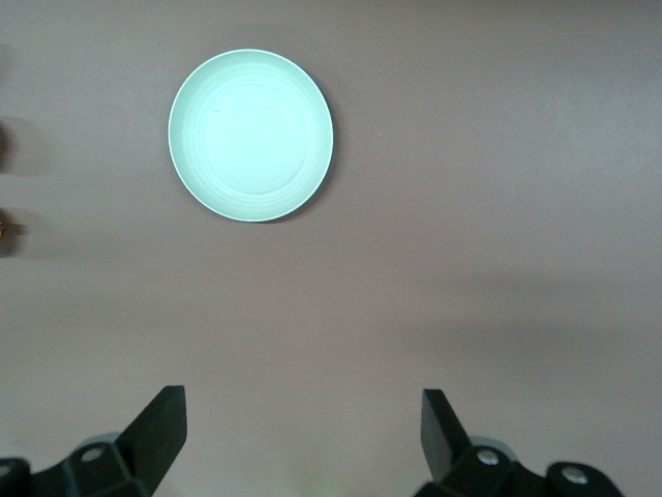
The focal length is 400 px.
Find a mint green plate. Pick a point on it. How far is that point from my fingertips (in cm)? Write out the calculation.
Where the fingertips would meet: at (307, 396), depth ≈ 16.4 cm
Mint green plate: at (251, 128), depth ≈ 56.1 cm
Forward = object depth − fingertip depth = 56.1 − 16.4 = 39.7 cm
Right of the fingertips ≈ -10.4 cm
Down from the fingertips ≈ -23.0 cm
Total distance = √(forward² + right² + down²) = √(39.7² + (-10.4)² + (-23.0)²) = 47.0 cm
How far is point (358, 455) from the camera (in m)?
0.649
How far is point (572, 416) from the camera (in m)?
0.615
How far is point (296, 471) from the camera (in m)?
0.661
